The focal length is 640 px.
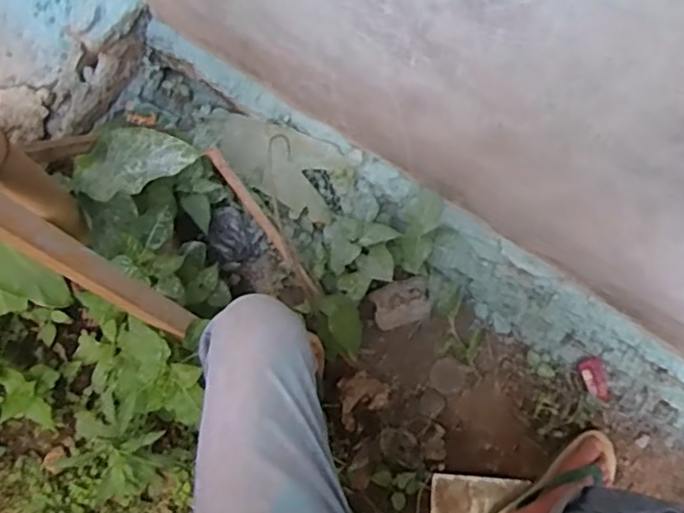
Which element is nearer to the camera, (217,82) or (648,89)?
(648,89)

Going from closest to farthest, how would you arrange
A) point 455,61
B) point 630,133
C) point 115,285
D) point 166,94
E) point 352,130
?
point 630,133 < point 455,61 < point 115,285 < point 352,130 < point 166,94

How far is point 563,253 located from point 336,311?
372mm

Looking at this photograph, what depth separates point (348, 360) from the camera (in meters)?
1.153

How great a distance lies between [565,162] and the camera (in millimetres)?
765

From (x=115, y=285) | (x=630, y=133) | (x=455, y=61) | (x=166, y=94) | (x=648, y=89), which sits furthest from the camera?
(x=166, y=94)

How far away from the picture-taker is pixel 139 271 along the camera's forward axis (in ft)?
3.210

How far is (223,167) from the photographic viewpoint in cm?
99.3

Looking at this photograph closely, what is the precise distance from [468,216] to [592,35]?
553 mm

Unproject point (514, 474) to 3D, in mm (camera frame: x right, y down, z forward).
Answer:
(299, 380, 1139)

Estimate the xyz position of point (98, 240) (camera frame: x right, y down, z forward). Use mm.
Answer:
(-376, -25, 980)

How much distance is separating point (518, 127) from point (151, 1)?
2.184ft

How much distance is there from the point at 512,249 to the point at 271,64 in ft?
1.655

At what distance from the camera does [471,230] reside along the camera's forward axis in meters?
1.113

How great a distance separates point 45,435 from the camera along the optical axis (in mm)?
1116

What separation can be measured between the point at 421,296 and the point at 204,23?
59.9 cm

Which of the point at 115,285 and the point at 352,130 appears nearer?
the point at 115,285

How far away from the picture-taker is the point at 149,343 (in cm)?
91.8

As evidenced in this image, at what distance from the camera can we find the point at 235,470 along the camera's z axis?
60.4 centimetres

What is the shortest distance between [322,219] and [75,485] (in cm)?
62.4

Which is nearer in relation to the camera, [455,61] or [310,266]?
[455,61]

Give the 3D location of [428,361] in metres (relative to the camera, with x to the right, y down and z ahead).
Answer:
(0.155, 0.189, 1.173)

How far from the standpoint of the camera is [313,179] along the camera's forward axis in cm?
117.6
